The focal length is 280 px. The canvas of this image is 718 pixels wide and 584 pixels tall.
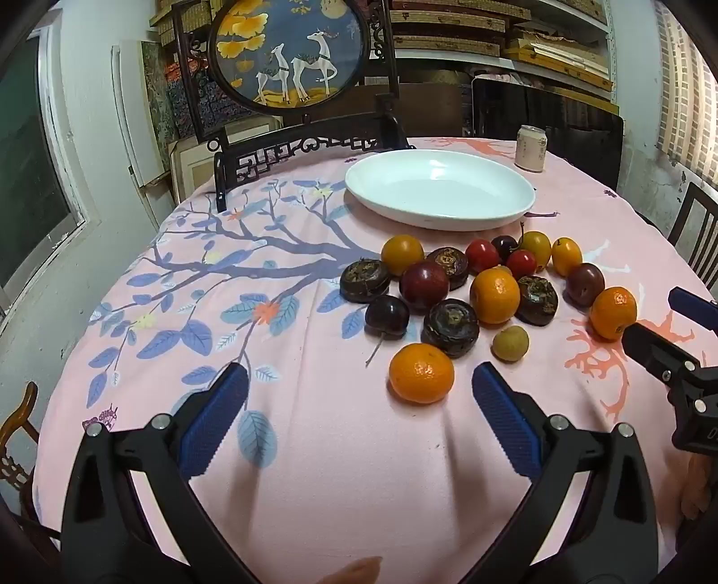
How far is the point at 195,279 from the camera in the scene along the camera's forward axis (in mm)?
273

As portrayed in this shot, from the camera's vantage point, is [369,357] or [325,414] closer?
[325,414]

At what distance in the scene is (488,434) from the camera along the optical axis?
0.13 m

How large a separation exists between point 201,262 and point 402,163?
0.34 meters

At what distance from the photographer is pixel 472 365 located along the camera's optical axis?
168 mm

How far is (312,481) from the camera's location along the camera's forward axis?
12.2 centimetres

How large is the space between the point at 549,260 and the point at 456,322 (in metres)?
0.16

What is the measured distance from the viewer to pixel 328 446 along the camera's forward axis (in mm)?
138

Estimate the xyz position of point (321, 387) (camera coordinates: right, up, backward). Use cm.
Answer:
(-2.4, -6.6, -16.8)

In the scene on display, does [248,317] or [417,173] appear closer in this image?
[248,317]

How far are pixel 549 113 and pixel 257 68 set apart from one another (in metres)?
2.31

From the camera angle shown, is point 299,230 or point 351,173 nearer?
point 299,230

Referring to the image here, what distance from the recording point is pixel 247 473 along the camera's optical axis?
124mm

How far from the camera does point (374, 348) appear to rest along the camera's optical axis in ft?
0.62

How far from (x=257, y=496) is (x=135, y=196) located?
1.42 m

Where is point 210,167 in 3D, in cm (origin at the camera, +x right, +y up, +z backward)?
(-73.5, 58.4, -113.9)

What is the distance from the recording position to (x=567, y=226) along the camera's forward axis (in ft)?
0.93
